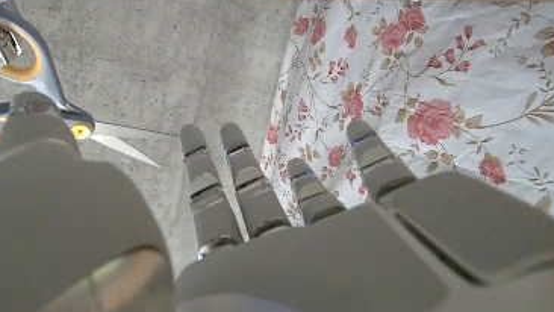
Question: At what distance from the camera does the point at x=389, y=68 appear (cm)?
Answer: Maybe 76.7 cm.

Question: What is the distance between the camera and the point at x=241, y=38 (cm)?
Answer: 102.4 cm from the camera.

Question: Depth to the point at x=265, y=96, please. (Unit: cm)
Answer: Roughly 115.0 cm.

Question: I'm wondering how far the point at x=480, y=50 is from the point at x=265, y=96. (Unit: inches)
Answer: approx 25.5 in

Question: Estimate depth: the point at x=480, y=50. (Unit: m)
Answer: It's roughly 0.629 m from the lens.

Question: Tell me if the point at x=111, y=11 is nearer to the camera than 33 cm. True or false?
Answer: False

